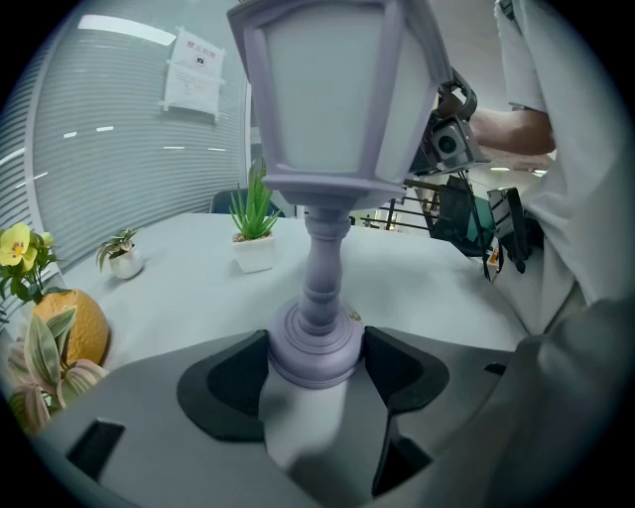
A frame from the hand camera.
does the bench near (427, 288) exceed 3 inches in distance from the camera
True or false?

True

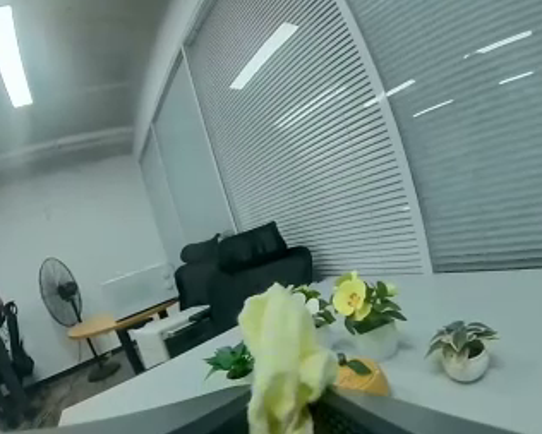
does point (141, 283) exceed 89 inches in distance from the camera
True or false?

False

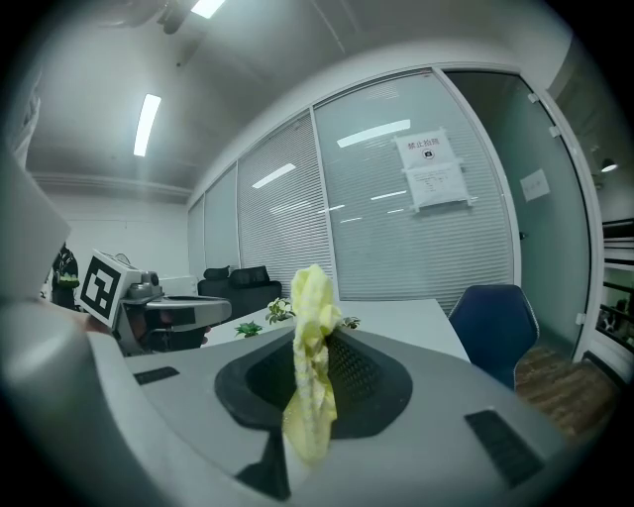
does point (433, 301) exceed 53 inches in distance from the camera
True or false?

False

